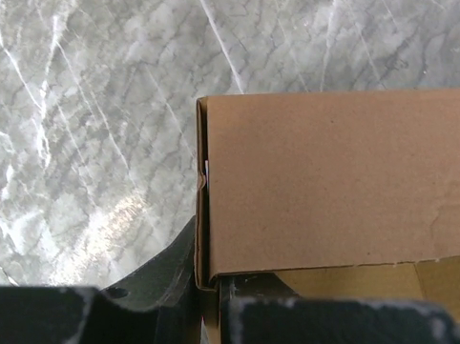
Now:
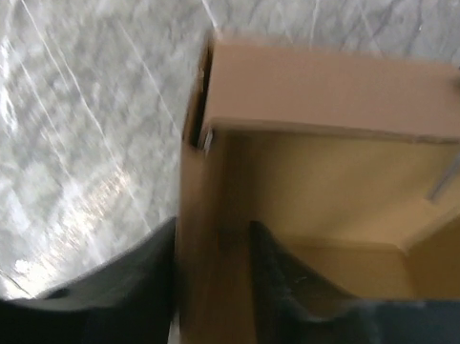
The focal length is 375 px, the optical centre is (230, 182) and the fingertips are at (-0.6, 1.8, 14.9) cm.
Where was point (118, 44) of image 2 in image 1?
[145, 86]
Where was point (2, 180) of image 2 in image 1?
[34, 209]
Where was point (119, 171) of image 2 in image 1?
[142, 202]
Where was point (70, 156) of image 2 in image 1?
[97, 188]
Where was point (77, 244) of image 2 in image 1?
[101, 271]
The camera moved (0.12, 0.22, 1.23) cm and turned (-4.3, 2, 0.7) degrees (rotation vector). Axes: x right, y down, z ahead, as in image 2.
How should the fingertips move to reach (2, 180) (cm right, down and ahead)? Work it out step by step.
Match in image 1: (34, 209)
Lens distortion: small
Corrected for the turn = (34, 209) rotated by (4.3, -2, -0.7) degrees = (18, 184)
Shift in x = 18 - 2 = 16 px
Pixels from centre = 18 - 230 = -212 px
Depth = (focal length * move right - pixels from centre * move ahead) / shift = (375 * 0.12 - (-212) * 1.23) / 16 = (45 - (-260.76)) / 16 = 305.76 / 16 = 19.1 cm
Right of the camera: about -11.8 cm
Down from the camera: about -0.1 cm
From the fingertips = (right, down, depth) - fingertips = (-11.8, -0.1, 19.1) - (-0.6, 1.8, 14.9) = (-11.2, -1.9, 4.2) cm
Would closing now pinch that exact spot? no
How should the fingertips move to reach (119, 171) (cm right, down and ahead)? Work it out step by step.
Match in image 1: (142, 202)
Lens distortion: small
Corrected for the turn = (142, 202) rotated by (4.3, -2, -0.7) degrees = (128, 175)
Shift in x = 128 - 119 = 9 px, too small to triangulate
Depth: about 18.7 cm
Right of the camera = (x - centre x) * depth / focal length = (119 - 230) * 18.7 / 375 = -5.5 cm
Down from the camera = (y - centre y) * depth / focal length = (171 - 182) * 18.7 / 375 = -0.5 cm
From the fingertips = (right, down, depth) - fingertips = (-5.5, -0.5, 18.7) - (-0.6, 1.8, 14.9) = (-4.9, -2.3, 3.8) cm
Would closing now pinch that exact spot? no
